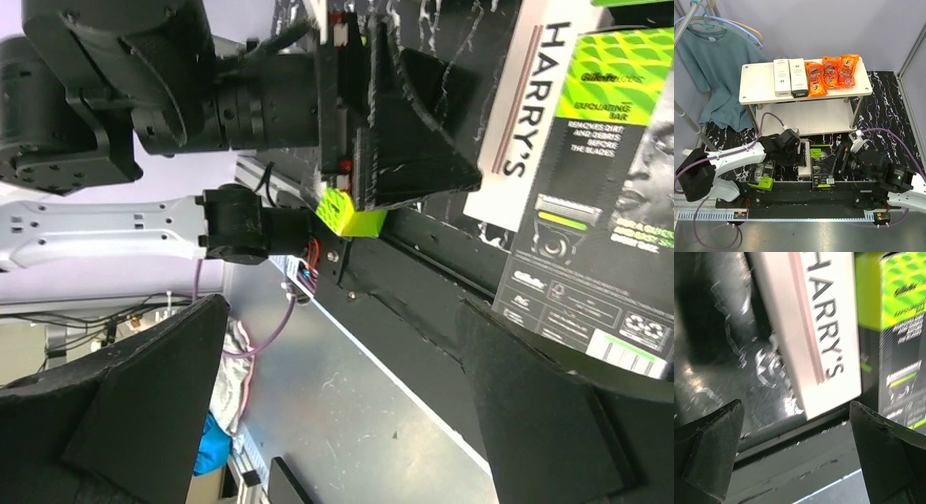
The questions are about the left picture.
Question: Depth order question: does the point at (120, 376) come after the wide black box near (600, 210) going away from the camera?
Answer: no

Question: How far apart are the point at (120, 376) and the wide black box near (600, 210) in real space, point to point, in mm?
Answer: roughly 226 millimeters

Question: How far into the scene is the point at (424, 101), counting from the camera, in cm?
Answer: roughly 37.6 centimeters

